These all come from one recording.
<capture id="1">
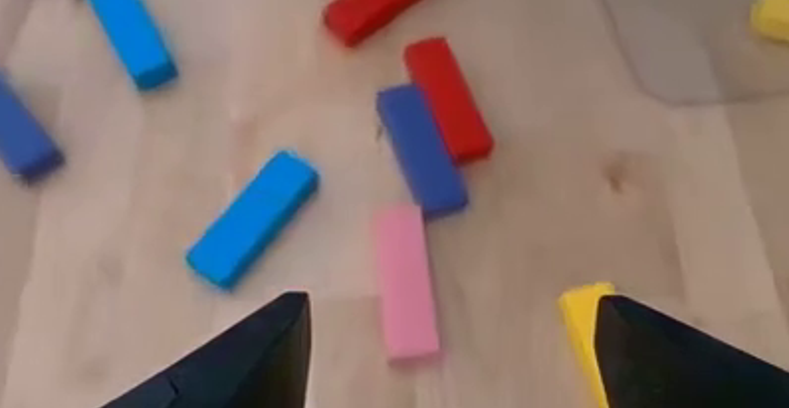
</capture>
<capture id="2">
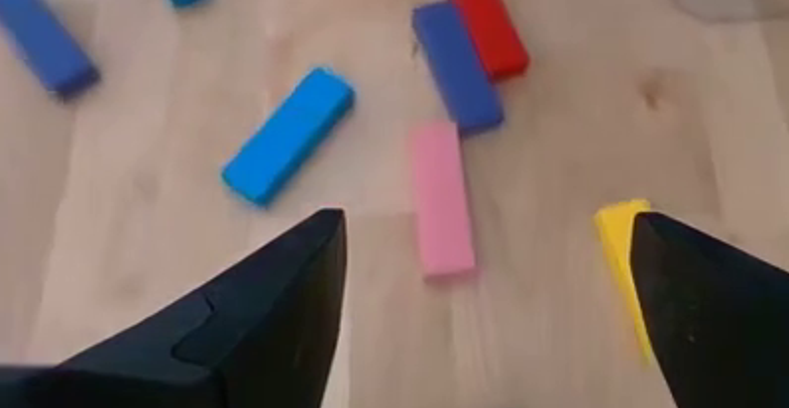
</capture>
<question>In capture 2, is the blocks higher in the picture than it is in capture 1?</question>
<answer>yes</answer>
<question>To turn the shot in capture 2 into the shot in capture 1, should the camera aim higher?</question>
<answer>yes</answer>
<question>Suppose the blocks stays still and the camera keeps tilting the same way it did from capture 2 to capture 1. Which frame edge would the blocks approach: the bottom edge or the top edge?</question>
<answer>the bottom edge</answer>
